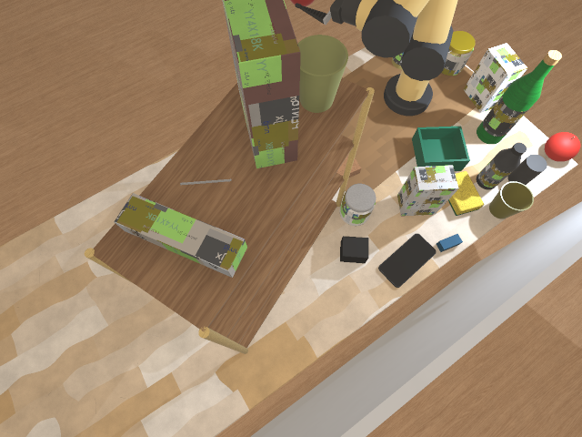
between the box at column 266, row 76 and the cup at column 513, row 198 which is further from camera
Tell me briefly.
Looks like the cup.
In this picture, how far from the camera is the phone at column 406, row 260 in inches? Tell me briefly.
The phone at column 406, row 260 sits about 37.8 inches away.
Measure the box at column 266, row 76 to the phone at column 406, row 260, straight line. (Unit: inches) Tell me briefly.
roughly 27.7 inches
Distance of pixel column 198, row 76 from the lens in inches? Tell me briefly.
Close to 87.9 inches.
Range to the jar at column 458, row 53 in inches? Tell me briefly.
44.0 inches from the camera.
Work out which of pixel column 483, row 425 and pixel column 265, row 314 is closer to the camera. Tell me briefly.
Pixel column 265, row 314 is closer.
